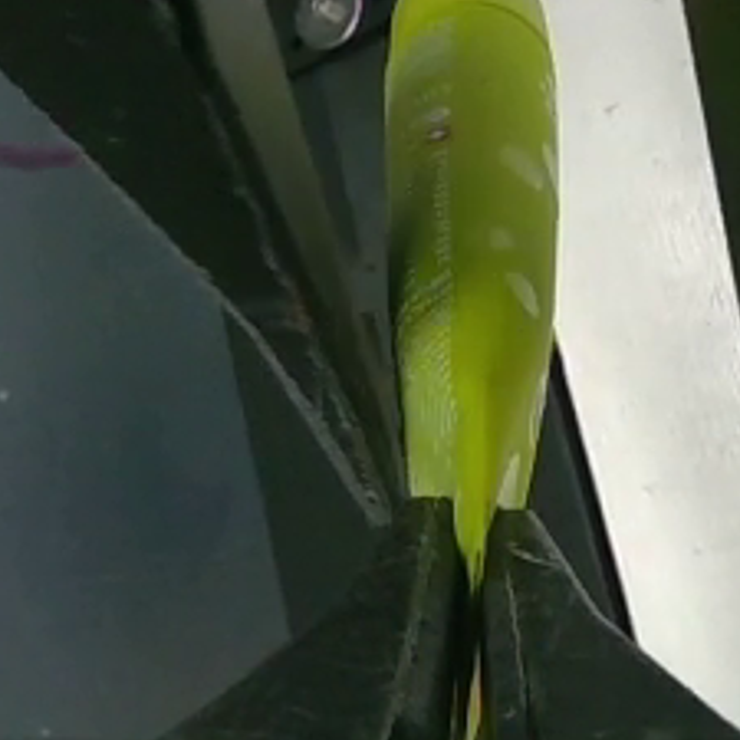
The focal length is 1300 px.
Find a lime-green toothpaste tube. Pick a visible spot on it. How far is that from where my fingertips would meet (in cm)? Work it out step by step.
Where the fingertips would meet: at (464, 537), depth: about 14.9 cm
Lime-green toothpaste tube: at (471, 67), depth: about 18.9 cm
Forward = object depth - fingertip depth = 18.9 - 14.9 = 4.0 cm
Right of the fingertips: about 0.0 cm
Down from the fingertips: about -6.3 cm
Straight-line distance = sqrt(forward^2 + right^2 + down^2) = sqrt(4.0^2 + 0.0^2 + (-6.3)^2) = 7.5 cm
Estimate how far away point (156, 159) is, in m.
0.124
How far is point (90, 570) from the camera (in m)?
0.555
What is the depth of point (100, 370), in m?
0.557
